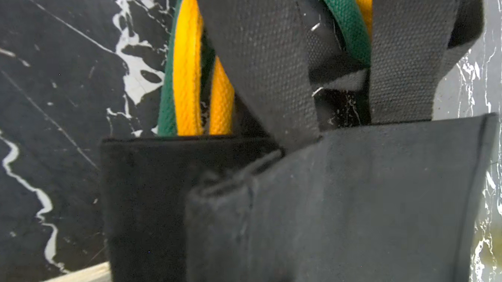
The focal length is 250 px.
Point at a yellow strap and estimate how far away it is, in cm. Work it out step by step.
Pixel: (190, 65)
Endpoints: (173, 59), (200, 59)
Span in pixels = 200 - 173 = 27 px
Actual span ≈ 1.2 cm
Distance = focal length * actual span / span in pixels = 250 * 1.2 / 27 = 11.1 cm
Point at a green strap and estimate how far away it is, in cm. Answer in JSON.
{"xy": [166, 119], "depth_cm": 11.8}
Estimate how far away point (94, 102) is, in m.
0.117
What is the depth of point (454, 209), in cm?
15.6
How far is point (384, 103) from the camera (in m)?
0.122
